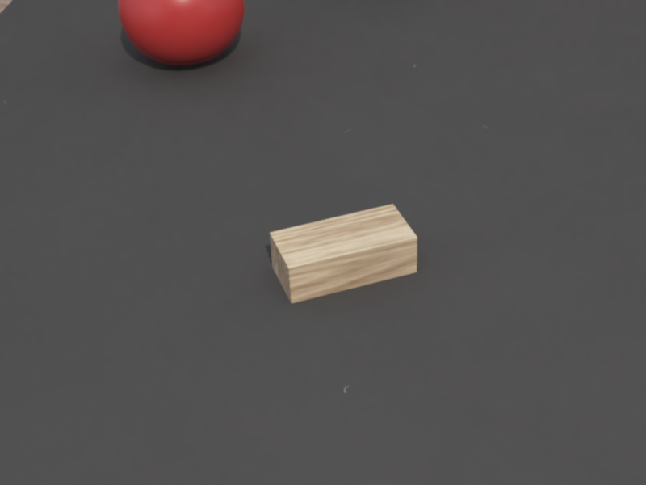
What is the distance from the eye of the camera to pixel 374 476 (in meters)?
0.335

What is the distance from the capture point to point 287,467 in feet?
1.114

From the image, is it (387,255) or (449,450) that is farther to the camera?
(387,255)

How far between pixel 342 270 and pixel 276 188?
77 millimetres

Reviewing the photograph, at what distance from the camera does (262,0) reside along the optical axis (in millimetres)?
626

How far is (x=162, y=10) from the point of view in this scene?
524 mm

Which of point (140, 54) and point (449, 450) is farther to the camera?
point (140, 54)

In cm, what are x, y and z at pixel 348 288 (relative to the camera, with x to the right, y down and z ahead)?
(1.0, 1.7, 40.9)

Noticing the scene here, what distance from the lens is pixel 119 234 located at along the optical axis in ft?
1.457

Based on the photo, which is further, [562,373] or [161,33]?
[161,33]

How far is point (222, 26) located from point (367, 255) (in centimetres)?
18.6

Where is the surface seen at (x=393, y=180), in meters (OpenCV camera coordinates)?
(0.030, -0.027, 0.469)

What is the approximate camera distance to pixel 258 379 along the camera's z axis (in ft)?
1.221

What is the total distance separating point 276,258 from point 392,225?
0.046m

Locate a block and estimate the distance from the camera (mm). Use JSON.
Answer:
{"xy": [343, 252], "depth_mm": 401}

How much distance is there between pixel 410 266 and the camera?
41.4 centimetres

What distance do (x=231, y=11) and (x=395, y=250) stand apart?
190mm

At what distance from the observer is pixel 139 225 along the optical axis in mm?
449
